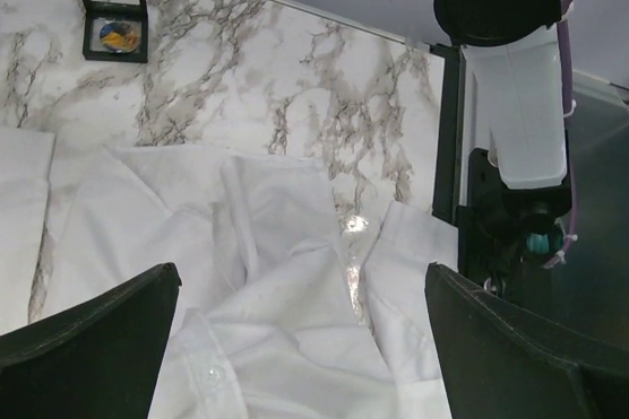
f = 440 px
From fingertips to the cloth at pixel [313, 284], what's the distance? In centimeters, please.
25.1 cm
